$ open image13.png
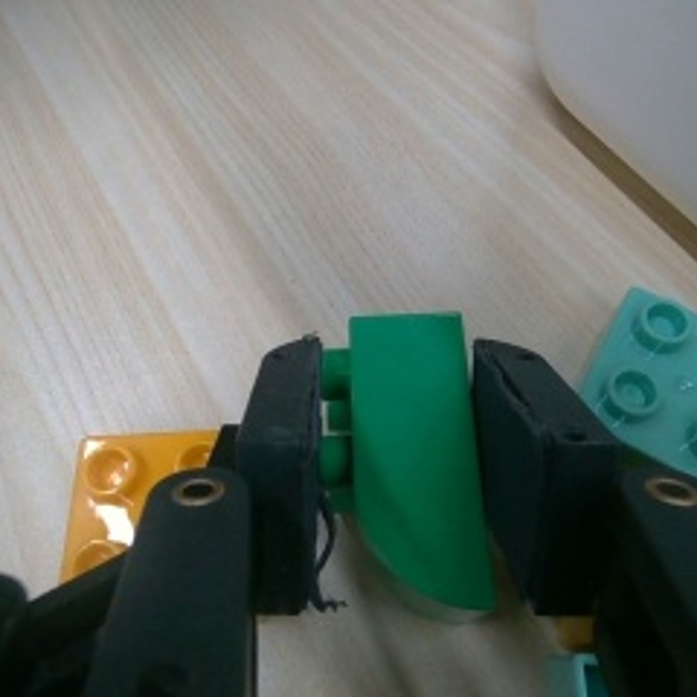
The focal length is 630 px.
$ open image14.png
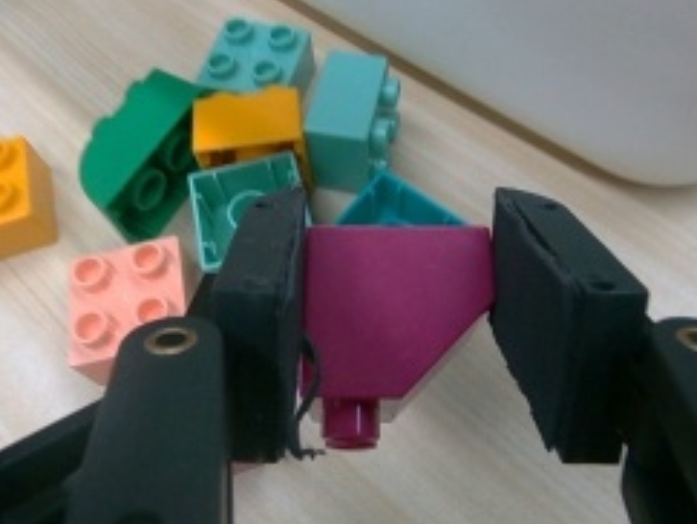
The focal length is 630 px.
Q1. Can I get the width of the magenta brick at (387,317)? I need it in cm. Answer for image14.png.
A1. 2.3 centimetres

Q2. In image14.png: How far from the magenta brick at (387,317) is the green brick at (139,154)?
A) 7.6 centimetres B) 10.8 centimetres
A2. B)

